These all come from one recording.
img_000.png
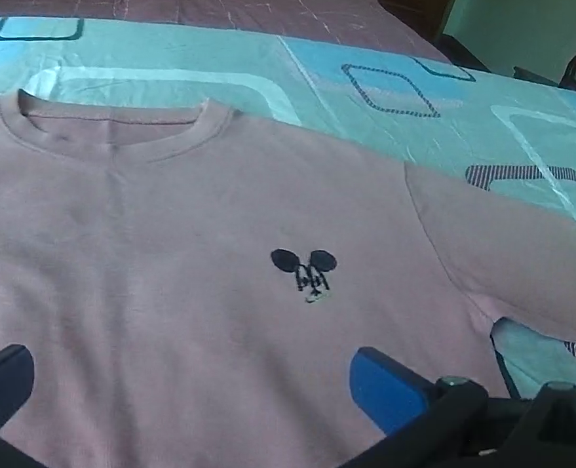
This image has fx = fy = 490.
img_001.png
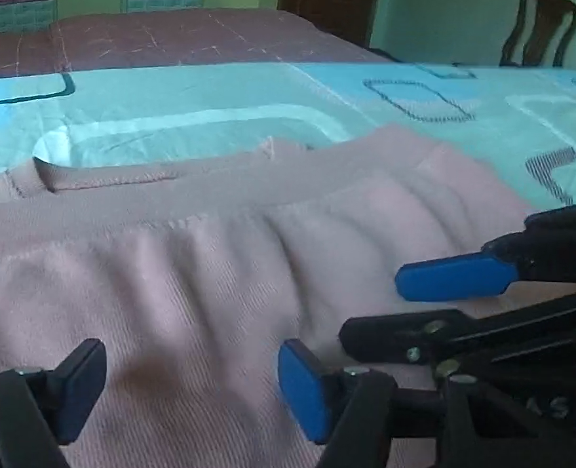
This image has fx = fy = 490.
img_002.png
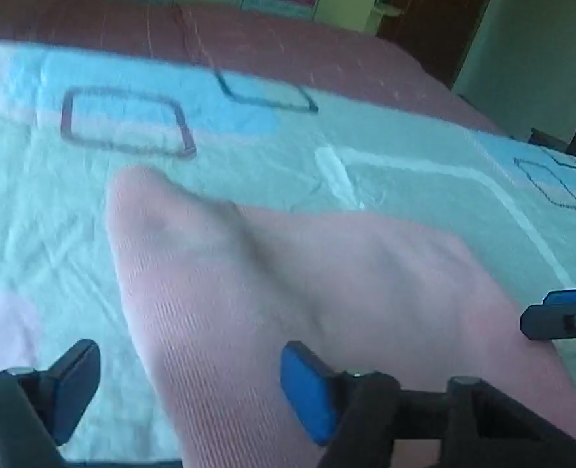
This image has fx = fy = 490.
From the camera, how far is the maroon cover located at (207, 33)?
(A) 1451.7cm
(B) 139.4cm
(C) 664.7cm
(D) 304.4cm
(B) 139.4cm
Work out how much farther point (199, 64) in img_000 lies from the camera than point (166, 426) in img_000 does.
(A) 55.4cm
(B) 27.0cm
(B) 27.0cm
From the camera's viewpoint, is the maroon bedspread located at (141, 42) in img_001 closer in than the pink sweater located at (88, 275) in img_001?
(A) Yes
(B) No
(B) No
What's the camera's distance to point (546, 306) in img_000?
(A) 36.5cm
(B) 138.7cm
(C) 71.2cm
(A) 36.5cm
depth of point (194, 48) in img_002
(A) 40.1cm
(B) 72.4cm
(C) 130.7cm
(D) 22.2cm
(C) 130.7cm
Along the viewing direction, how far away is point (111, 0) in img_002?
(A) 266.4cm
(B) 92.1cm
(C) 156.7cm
(C) 156.7cm
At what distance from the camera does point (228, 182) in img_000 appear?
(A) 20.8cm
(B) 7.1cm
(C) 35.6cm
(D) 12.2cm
(C) 35.6cm
